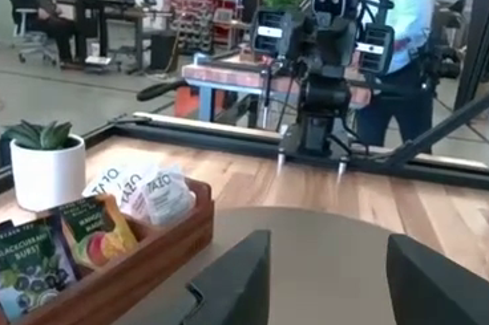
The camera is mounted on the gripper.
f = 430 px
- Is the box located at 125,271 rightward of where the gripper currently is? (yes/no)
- No.
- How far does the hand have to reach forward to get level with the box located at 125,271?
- 196mm.
